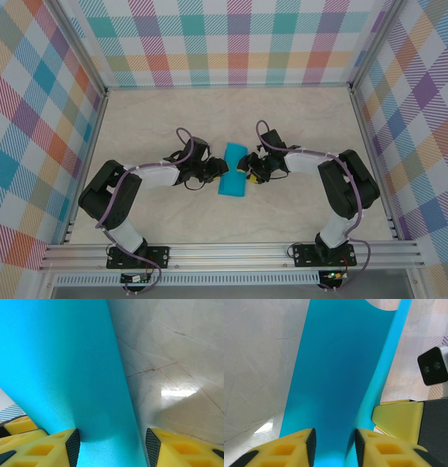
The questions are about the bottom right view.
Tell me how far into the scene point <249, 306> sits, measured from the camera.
7.5 centimetres
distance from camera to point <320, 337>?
10.1 centimetres
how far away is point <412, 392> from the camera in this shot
35.8 centimetres
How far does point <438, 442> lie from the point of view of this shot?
9.5 centimetres
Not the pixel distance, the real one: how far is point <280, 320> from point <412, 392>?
36.7 centimetres
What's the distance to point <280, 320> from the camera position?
8.8 centimetres
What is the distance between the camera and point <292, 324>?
9.4 centimetres
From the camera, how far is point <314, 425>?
9.6 centimetres
